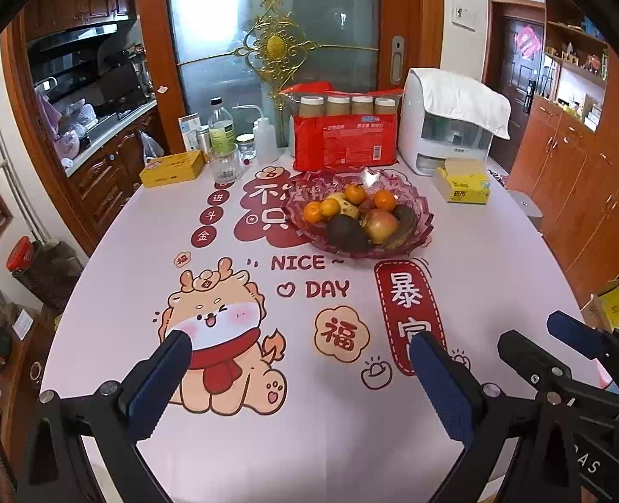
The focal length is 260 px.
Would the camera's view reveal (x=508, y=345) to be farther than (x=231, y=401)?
No

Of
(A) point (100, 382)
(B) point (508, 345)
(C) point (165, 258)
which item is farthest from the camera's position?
(C) point (165, 258)

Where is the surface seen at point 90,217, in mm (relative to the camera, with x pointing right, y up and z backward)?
(-1207, 201, -1052)

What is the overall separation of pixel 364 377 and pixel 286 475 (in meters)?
0.165

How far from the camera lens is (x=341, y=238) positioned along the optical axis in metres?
0.422

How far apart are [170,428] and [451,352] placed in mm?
415

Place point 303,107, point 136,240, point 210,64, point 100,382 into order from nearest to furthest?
point 100,382 < point 136,240 < point 303,107 < point 210,64

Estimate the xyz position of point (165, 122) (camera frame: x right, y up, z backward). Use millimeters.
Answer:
(-460, 422, -673)

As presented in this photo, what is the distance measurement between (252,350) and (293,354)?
0.189 feet

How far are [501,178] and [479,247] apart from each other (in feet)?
7.625

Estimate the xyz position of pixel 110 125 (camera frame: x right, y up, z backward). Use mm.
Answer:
(-1317, 869, -1214)

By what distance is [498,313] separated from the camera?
0.368 metres

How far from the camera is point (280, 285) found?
41.8cm

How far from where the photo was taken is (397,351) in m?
0.336

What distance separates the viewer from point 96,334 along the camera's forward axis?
334 millimetres

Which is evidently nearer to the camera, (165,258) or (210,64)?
(165,258)

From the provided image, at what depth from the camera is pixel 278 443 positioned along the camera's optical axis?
0.253 metres

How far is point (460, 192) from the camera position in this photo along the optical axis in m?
0.552

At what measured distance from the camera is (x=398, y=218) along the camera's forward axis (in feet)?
1.483

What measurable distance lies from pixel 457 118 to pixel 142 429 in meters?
0.710

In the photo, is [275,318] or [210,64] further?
[210,64]

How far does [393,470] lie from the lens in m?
0.222

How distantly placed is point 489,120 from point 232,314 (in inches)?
29.20
